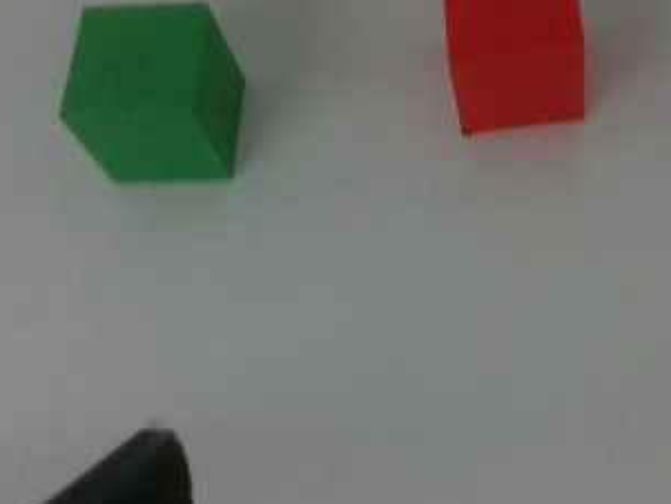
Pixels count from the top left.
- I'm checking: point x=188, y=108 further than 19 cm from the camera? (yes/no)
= Yes
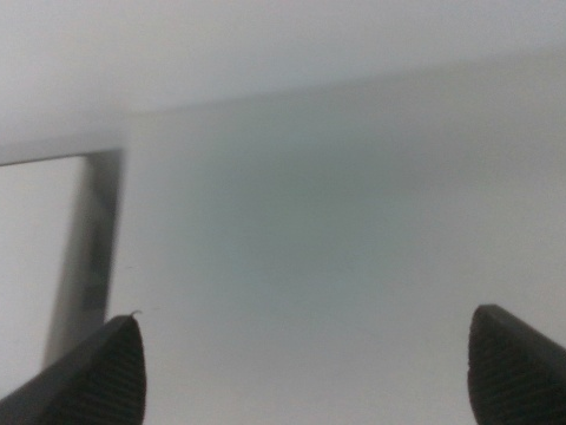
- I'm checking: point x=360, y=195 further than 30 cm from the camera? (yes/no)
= Yes
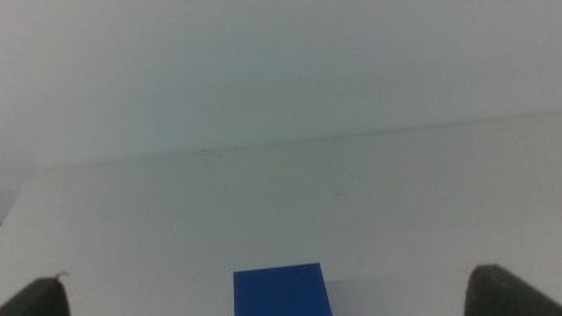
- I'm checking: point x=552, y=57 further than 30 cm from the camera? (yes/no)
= Yes
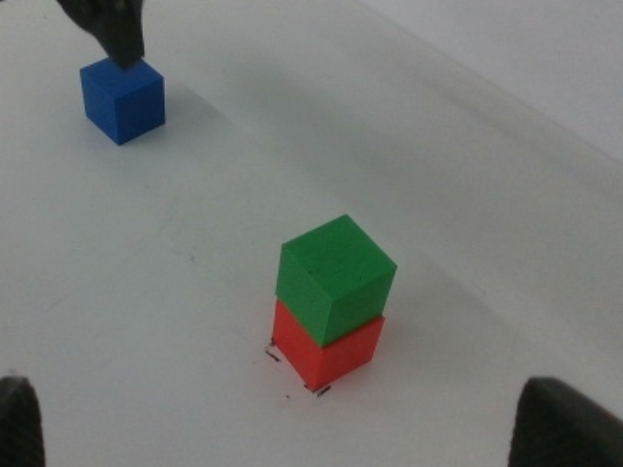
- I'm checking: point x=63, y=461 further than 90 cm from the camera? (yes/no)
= No
